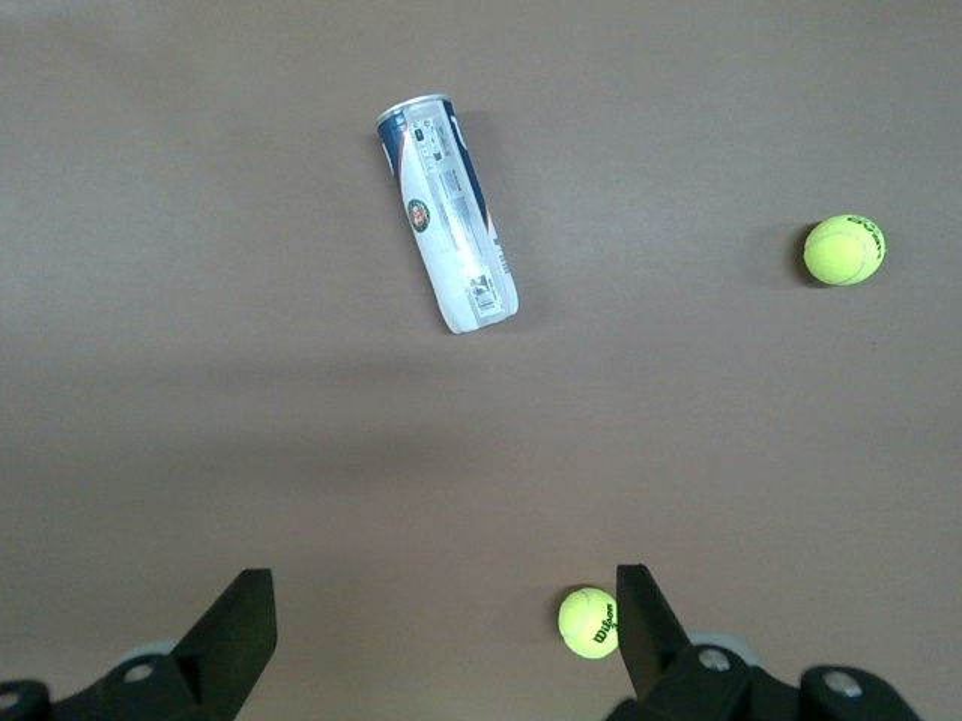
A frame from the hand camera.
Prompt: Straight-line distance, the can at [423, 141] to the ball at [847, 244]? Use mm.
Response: 400 mm

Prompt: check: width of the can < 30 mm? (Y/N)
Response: N

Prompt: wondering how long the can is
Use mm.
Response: 208 mm

